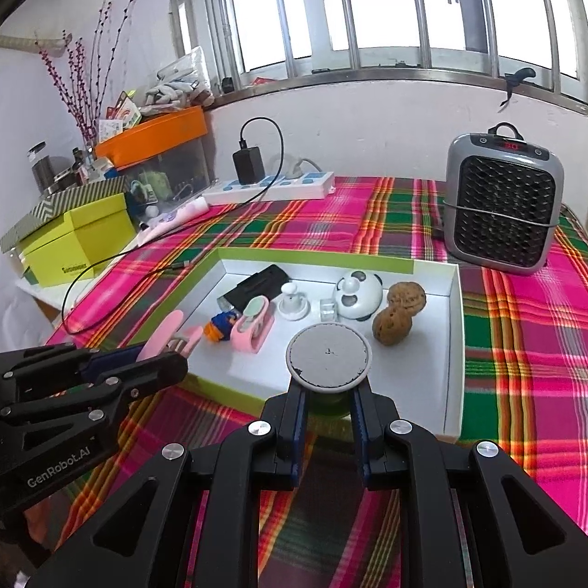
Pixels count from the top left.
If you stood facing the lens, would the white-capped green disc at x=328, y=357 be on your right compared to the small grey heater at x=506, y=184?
yes

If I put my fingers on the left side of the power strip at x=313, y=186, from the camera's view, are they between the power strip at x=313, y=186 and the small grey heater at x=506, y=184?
no

